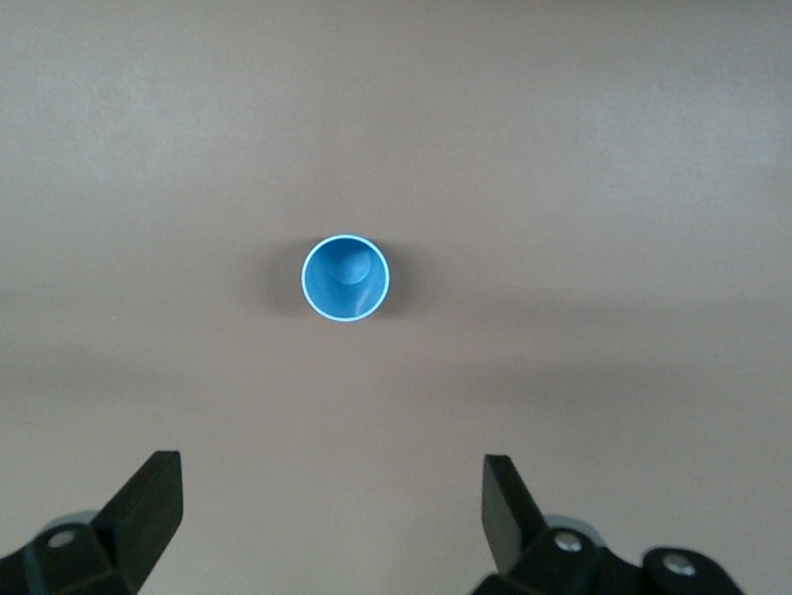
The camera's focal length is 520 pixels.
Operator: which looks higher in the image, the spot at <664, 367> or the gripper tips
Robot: The spot at <664, 367> is higher in the image.
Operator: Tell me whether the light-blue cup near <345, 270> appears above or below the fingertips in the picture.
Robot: The light-blue cup near <345, 270> appears above the fingertips in the picture.
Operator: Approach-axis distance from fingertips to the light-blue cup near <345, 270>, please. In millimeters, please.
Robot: The light-blue cup near <345, 270>: 402 millimeters.
